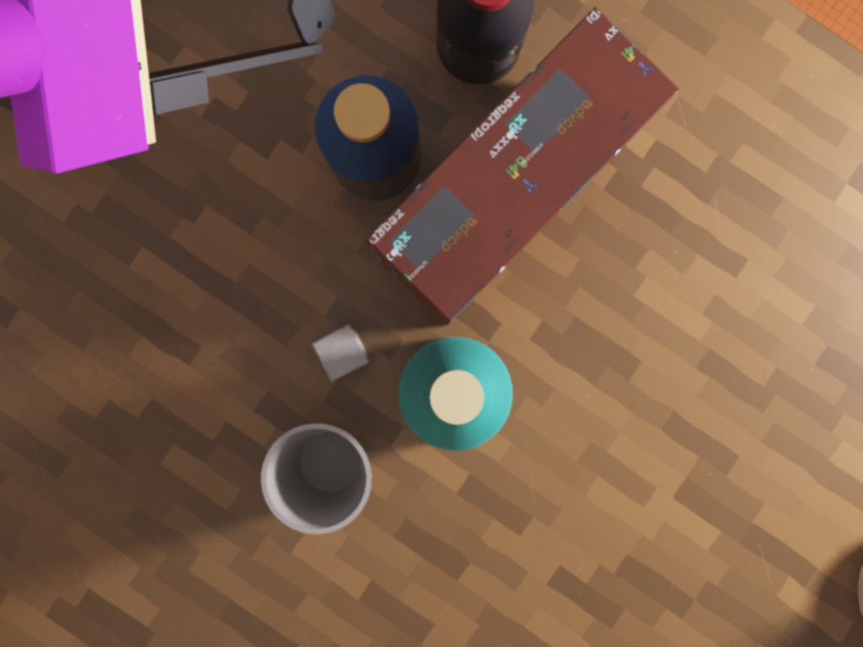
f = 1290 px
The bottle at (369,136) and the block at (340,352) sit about 19.0 centimeters from each other.
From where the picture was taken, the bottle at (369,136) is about 70.3 centimeters away.
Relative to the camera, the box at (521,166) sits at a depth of 65.8 centimeters.
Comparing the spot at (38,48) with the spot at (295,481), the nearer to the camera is the spot at (38,48).
